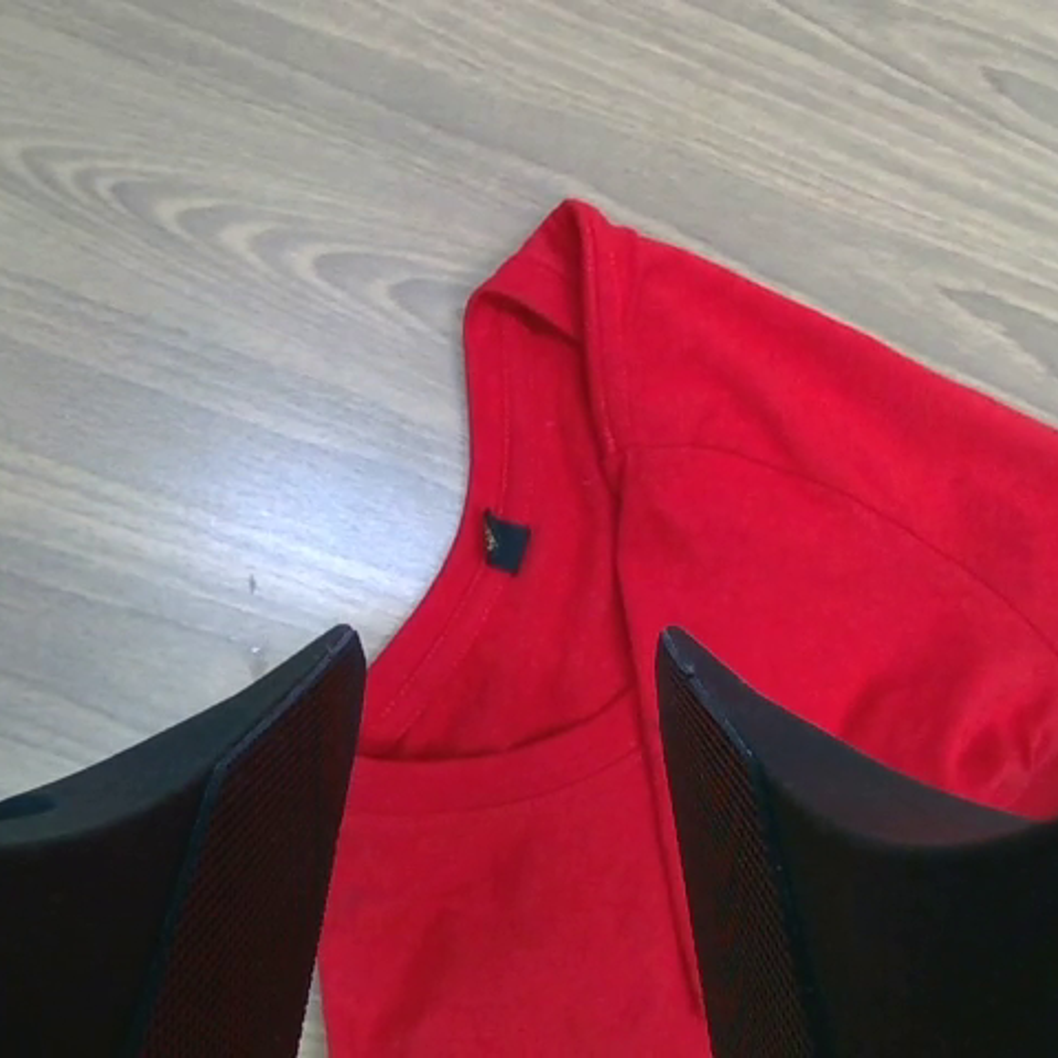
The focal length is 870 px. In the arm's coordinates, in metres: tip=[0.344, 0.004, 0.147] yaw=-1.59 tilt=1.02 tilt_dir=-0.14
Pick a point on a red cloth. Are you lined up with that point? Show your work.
Red cloth: pixel (1003, 607)
Spot straight below the gripper: (445, 652)
Offset right in the image ~ 0.198 m
Offset up in the image ~ 0.016 m
Image right, in the arm's axes = (cos(yaw), sin(yaw)) = (cos(-1.59), sin(-1.59)) = (-0.019, -1.000)
Image up, in the arm's axes = (-sin(yaw), cos(yaw)) = (1.000, -0.019)
Move = offset right * image right + offset up * image up = 0.198 * (-0.019, -1.000) + 0.016 * (1.000, -0.019) = (0.012, -0.198) m
Goal = tip + move = (0.344, 0.004) + (0.012, -0.198) = (0.356, -0.194) m
Distance to move = sqrt(0.012**2 + (-0.198)**2) = 0.198 m
Lined up (within 0.02 m)? 0.198 >= 0.02, so no
